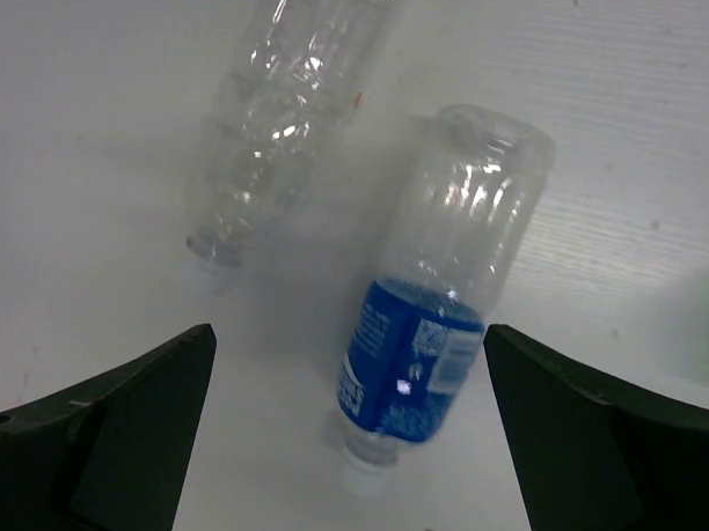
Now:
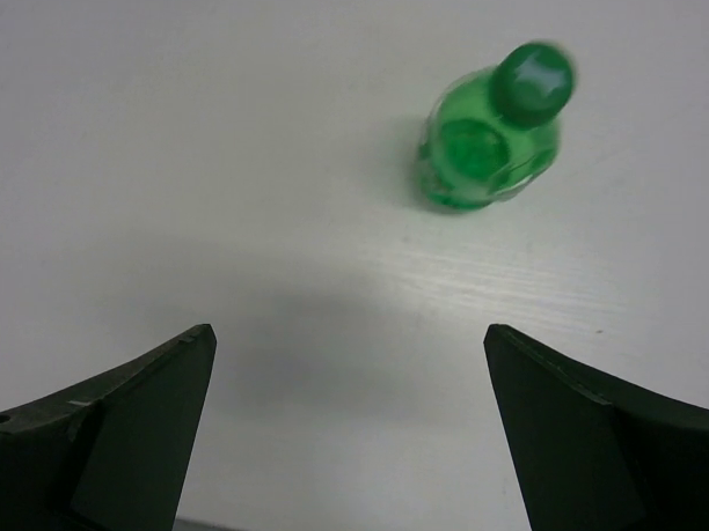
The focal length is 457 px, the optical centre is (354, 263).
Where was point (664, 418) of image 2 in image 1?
on the gripper
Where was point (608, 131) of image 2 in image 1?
out of view
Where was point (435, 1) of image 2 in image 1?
out of view
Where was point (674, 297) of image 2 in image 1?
out of view
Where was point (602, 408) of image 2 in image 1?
on the gripper
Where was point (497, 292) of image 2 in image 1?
out of view
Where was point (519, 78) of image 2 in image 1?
out of view
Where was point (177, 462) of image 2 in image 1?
on the gripper
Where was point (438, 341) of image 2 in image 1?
out of view
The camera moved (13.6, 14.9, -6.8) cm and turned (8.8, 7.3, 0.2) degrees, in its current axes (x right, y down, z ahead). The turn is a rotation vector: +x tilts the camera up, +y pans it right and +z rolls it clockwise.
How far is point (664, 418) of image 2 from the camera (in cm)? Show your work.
In image 1: it moves with the camera, so can't triangulate
Estimated depth ≈ 7.0 cm
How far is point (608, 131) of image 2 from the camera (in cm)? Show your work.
In image 1: out of view, so can't triangulate
Estimated depth ≈ 33.2 cm
